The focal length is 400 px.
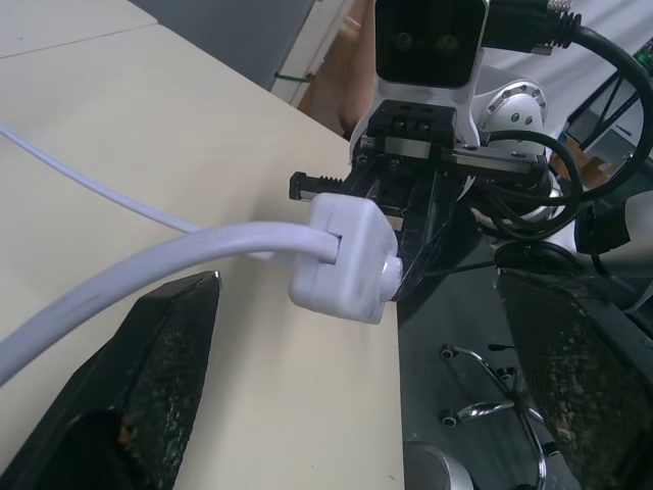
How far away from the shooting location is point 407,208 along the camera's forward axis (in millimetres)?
159

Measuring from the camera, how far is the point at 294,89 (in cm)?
96.6

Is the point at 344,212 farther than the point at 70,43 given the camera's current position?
No

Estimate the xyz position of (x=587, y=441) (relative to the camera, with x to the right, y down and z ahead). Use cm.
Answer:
(4.5, 3.4, 6.8)

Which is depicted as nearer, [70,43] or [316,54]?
[70,43]

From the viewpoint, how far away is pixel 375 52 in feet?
0.572

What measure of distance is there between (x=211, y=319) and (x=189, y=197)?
25.1 centimetres

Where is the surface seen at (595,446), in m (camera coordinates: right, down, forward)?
(0.045, 0.034, 0.067)

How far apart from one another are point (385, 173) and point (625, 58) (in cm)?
9.6

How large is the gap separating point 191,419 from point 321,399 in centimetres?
19.1

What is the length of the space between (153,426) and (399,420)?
9.78 inches

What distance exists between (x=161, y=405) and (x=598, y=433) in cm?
7.3

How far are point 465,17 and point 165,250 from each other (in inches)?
5.48

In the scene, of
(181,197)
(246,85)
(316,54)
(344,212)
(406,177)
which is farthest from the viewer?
(316,54)

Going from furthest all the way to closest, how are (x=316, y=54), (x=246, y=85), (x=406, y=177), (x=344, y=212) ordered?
(x=316, y=54) → (x=246, y=85) → (x=406, y=177) → (x=344, y=212)

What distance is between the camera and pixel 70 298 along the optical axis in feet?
0.237

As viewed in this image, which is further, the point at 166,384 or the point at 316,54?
the point at 316,54

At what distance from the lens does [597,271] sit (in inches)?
12.80

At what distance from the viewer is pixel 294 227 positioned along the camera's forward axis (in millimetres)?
83

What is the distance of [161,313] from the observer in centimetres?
7.0

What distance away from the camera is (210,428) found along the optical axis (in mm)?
207

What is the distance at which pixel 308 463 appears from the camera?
222 mm

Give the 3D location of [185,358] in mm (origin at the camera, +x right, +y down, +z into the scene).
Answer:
(-27, 21, 76)
